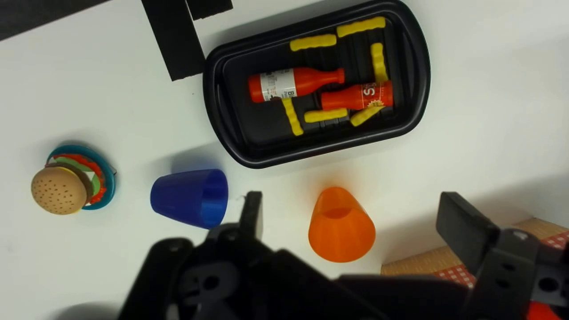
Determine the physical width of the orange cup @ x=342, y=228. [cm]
7.7 cm

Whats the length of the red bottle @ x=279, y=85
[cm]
11.1 cm

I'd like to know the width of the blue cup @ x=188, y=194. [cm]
6.6 cm

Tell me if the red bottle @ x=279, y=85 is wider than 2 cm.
Yes

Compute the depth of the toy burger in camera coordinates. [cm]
40.1 cm

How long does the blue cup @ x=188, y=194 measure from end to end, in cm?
9.8 cm

